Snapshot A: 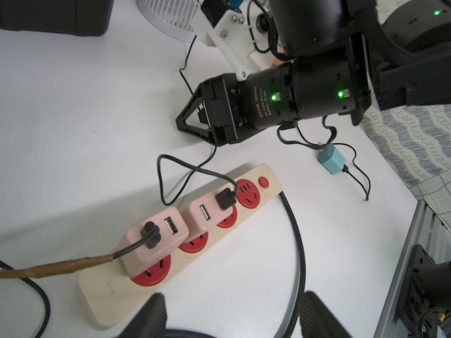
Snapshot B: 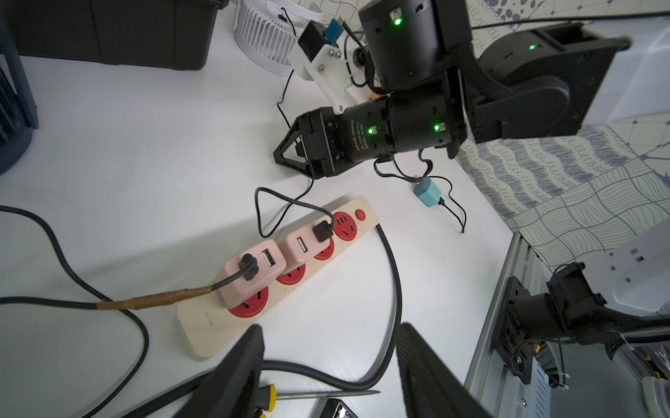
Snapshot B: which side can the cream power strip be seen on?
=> left
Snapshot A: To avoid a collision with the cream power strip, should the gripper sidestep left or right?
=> right
